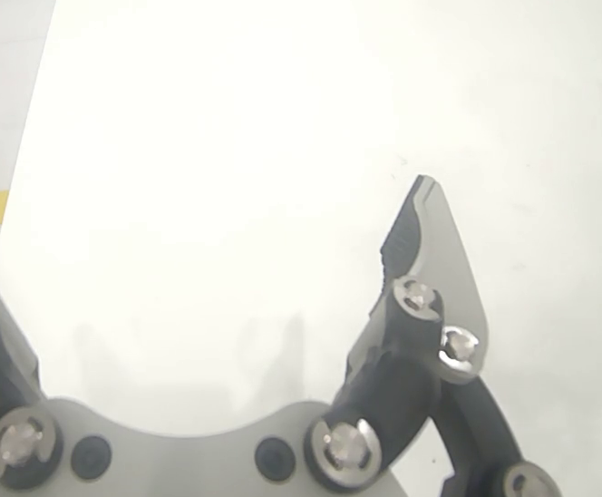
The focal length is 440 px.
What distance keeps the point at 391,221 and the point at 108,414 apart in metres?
0.213

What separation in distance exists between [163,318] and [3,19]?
170.2 cm

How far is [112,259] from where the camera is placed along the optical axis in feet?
0.951

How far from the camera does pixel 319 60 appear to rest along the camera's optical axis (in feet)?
1.213

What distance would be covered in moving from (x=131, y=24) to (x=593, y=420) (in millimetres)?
451

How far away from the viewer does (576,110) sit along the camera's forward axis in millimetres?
358

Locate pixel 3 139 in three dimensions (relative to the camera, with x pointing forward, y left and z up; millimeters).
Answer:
(1126, 892, 311)

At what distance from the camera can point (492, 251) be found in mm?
309

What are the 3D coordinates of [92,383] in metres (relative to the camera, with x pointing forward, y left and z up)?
(0.261, 0.125, -0.084)

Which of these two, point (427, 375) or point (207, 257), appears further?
point (207, 257)

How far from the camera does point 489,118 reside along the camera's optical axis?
0.352 m

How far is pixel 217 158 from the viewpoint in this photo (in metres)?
0.326

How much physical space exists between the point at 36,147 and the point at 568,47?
45.2 centimetres

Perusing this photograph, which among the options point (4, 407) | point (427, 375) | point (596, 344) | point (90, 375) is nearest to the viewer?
point (4, 407)

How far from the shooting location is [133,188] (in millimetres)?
312

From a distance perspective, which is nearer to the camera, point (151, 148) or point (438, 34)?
point (151, 148)

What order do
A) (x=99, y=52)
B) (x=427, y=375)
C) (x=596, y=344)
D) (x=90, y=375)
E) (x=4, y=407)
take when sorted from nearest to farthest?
(x=4, y=407)
(x=427, y=375)
(x=90, y=375)
(x=596, y=344)
(x=99, y=52)

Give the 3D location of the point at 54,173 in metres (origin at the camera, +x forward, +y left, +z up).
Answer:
(0.312, 0.193, 0.055)

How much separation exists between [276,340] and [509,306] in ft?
0.448

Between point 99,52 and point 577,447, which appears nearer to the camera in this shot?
point 577,447

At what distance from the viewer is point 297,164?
32.7 cm

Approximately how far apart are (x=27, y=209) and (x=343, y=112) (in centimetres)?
26.0

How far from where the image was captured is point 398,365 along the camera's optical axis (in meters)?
0.083
